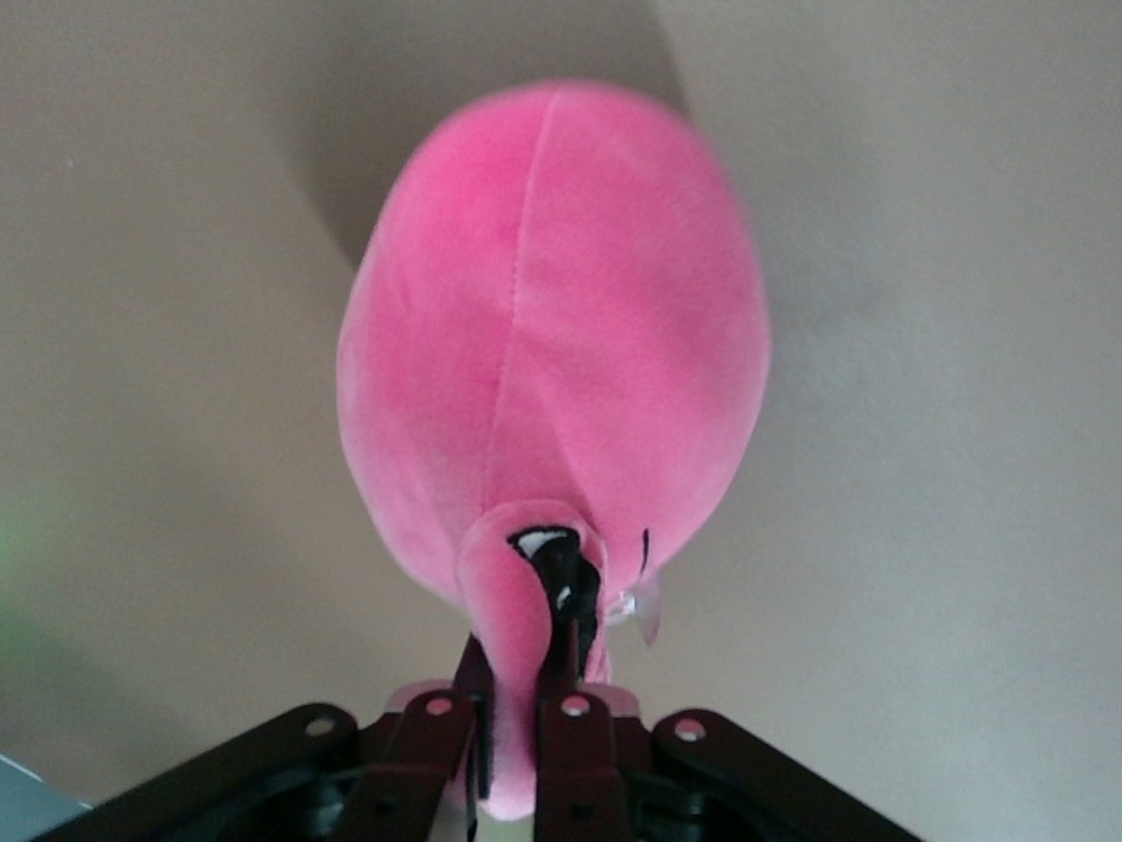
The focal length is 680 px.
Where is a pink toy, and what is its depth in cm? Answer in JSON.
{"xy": [554, 346], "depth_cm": 18.2}
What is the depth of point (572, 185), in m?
0.199
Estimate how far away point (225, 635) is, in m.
0.502
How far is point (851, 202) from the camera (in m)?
0.268
